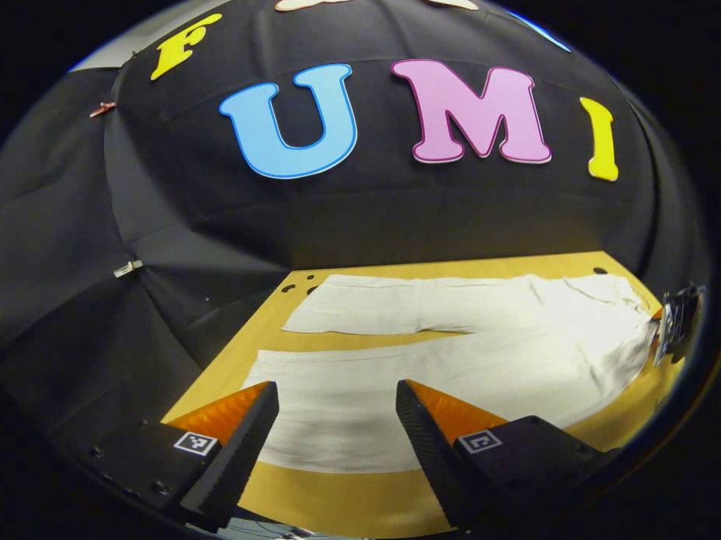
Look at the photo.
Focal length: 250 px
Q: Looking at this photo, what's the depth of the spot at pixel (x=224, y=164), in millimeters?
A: 514 millimeters
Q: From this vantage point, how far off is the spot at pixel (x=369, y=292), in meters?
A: 0.606 meters
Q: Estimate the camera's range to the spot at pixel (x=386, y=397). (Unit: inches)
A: 12.0 inches
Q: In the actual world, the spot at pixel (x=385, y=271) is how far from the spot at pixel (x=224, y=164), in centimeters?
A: 55.6 centimeters
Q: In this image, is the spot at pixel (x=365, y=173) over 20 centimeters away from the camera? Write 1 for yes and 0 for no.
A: 1
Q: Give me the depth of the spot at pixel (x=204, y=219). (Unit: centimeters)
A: 62.8 centimeters
